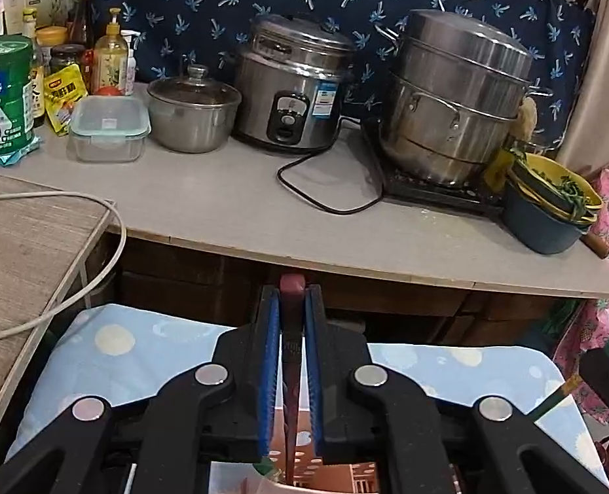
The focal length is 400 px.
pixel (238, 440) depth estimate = 0.07 metres
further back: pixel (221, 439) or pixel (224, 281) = Pixel (224, 281)
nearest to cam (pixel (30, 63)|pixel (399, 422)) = Pixel (399, 422)
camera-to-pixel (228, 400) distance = 0.08 metres
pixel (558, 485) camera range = 0.05 metres
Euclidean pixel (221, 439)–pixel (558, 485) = 0.06 metres
